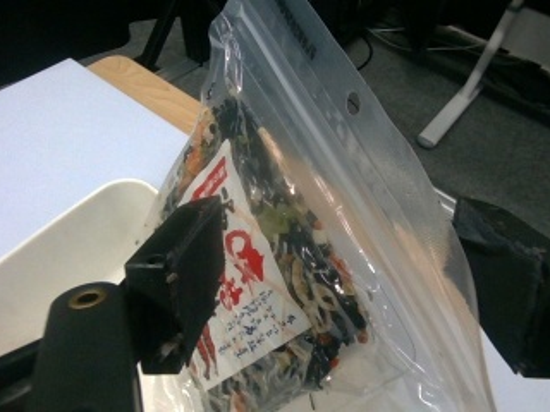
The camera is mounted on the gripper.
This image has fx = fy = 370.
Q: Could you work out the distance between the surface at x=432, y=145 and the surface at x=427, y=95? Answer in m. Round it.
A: Around 0.32 m.
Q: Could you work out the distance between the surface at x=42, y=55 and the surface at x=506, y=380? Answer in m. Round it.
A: Around 1.47 m.
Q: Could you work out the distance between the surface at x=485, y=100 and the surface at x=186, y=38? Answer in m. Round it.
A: Around 1.23 m.
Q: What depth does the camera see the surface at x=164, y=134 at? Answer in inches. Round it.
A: Roughly 17 in.
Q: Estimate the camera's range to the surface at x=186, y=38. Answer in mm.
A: Approximately 1465 mm.
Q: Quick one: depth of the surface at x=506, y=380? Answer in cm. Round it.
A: Its depth is about 29 cm.
